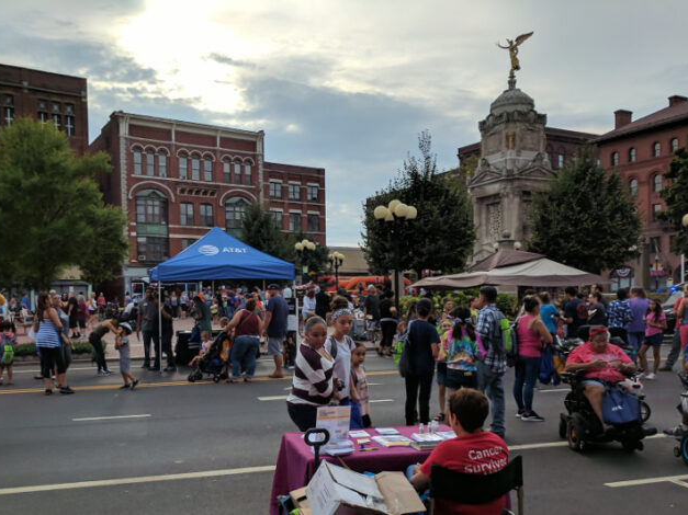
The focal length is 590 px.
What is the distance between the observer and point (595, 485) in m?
5.81

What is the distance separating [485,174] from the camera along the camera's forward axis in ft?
108

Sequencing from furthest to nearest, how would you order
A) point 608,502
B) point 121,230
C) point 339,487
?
point 121,230 > point 608,502 > point 339,487

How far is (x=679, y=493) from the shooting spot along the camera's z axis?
18.2 feet

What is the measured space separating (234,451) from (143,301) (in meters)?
8.57

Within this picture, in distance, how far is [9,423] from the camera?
28.9ft

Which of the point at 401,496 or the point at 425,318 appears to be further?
the point at 425,318

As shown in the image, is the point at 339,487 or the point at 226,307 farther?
the point at 226,307

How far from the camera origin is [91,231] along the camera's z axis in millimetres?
29381

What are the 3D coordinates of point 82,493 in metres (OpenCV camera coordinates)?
(-2.53, 2.29, 5.73)

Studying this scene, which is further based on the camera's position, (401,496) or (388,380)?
(388,380)

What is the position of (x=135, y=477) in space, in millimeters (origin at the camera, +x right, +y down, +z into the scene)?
(-2185, 2307, 6202)

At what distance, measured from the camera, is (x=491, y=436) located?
12.2 feet

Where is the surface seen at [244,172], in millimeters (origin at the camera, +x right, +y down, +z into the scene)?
(-9583, -8164, 56696)

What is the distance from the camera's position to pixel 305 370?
5.39 meters

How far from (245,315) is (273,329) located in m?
1.16

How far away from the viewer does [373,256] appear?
31907mm

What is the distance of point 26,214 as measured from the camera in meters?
28.8

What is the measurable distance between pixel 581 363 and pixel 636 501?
189cm

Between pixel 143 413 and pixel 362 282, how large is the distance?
128ft

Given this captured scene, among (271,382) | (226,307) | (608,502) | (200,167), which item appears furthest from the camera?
(200,167)

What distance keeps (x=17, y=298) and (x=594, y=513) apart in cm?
3996

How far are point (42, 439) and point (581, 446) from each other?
6840mm
